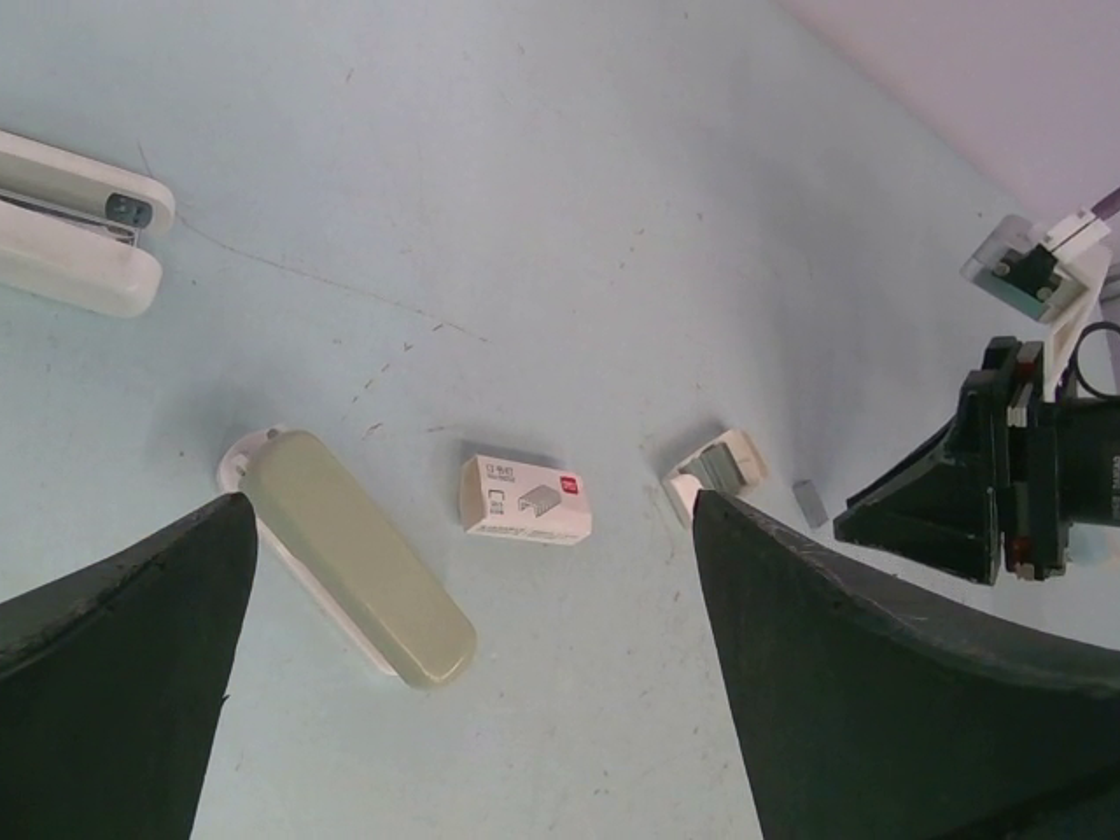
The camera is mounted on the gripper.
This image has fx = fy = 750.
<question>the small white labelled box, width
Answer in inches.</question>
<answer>roughly 1.2 inches</answer>
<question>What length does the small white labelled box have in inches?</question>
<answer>roughly 2.3 inches</answer>
